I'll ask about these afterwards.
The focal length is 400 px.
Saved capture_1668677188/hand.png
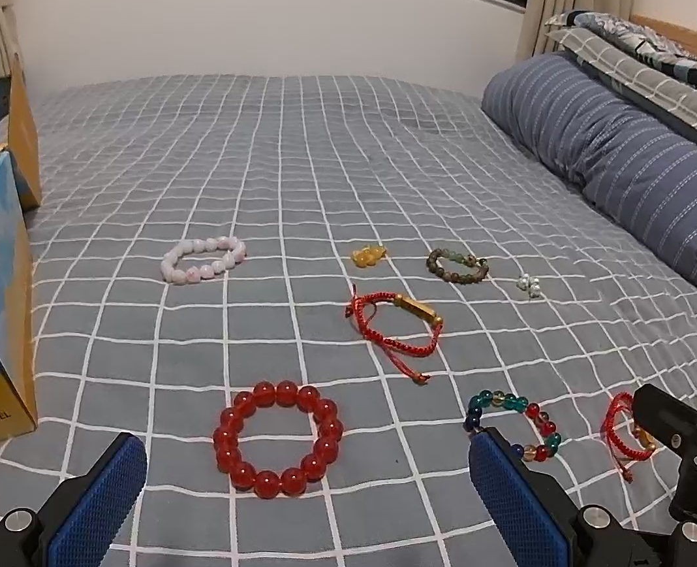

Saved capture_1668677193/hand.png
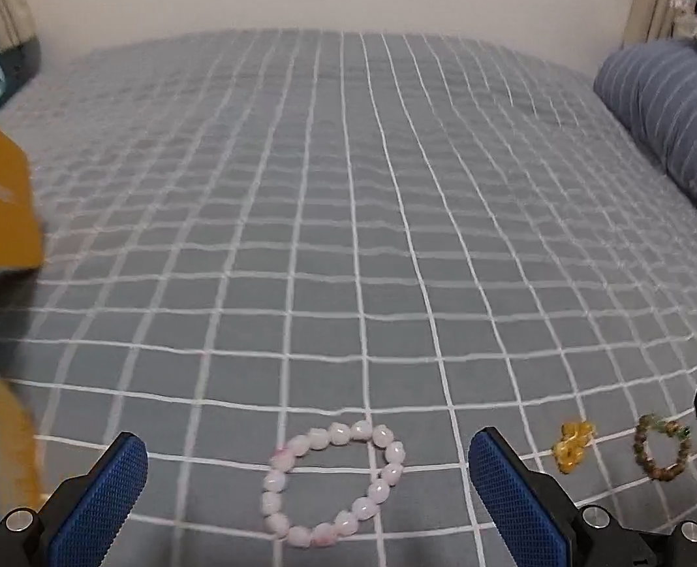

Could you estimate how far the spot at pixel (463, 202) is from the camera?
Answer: Around 41.2 centimetres
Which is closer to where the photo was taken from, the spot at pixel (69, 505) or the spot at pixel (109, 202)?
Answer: The spot at pixel (69, 505)
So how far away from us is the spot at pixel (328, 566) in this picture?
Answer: Around 15.0 centimetres
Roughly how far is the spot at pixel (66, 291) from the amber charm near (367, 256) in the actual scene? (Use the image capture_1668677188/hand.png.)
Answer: Around 26.6 centimetres
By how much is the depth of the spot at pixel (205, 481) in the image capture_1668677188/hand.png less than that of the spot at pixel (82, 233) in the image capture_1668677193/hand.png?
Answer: 15.3 centimetres
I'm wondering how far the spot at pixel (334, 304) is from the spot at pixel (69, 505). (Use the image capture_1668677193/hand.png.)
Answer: Around 22.6 centimetres
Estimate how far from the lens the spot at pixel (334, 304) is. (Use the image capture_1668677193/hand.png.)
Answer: Around 27.8 centimetres
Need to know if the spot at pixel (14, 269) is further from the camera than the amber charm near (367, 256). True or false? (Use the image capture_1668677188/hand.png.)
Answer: False
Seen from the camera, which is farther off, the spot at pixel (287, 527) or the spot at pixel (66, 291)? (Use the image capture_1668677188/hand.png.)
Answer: The spot at pixel (66, 291)
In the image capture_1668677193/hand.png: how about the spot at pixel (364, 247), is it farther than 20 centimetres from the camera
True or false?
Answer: True
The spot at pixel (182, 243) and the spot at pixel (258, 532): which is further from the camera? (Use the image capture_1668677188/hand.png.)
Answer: The spot at pixel (182, 243)
